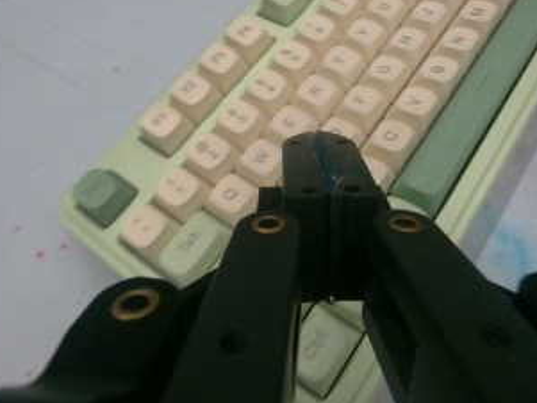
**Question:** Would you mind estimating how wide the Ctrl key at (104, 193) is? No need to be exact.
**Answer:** 2 centimetres

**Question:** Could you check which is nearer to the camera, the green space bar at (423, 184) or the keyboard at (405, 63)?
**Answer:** The green space bar

